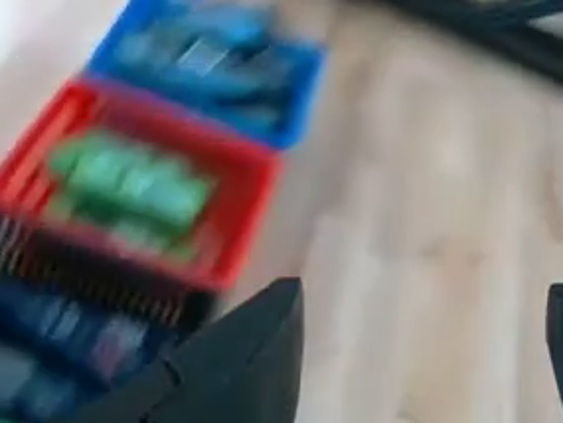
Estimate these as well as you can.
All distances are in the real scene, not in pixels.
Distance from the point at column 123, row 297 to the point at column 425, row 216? Approximately 24.2 cm
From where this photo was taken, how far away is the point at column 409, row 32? Approximately 63.4 cm
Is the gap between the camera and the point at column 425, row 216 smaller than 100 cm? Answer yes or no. Yes
